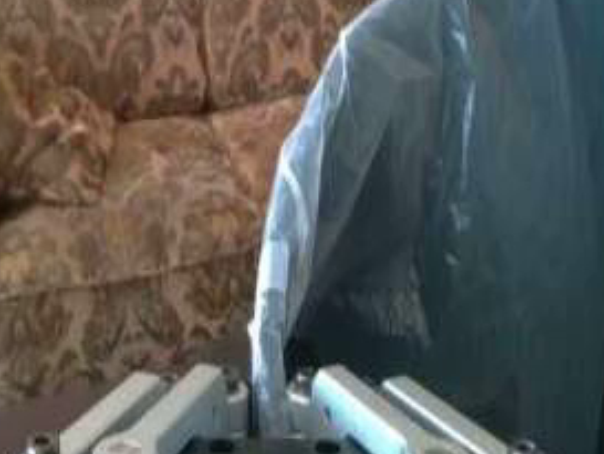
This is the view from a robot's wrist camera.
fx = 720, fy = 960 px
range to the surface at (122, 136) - 1.68 m.
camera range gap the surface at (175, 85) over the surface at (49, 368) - 0.57 m.
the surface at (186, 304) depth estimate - 1.29 m.
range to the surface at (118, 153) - 1.58 m.
